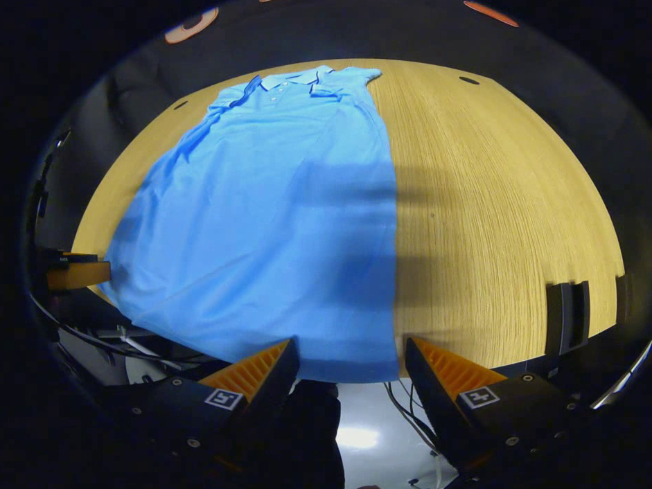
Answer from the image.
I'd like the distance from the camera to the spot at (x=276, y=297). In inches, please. 6.1 in
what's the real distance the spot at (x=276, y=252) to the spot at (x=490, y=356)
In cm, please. 18.7 cm
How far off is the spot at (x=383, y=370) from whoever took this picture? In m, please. 0.123 m
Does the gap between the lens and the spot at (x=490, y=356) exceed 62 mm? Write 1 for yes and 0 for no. 1
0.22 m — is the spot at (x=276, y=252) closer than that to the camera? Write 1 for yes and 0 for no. 1
